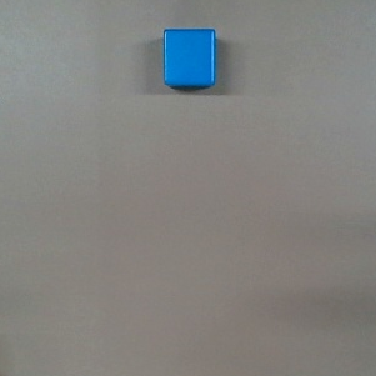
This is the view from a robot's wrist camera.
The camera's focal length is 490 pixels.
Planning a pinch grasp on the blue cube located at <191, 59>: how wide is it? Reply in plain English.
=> 2.0 inches, roughly.
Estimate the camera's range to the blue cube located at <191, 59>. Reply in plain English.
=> Depth: 18.0 inches.
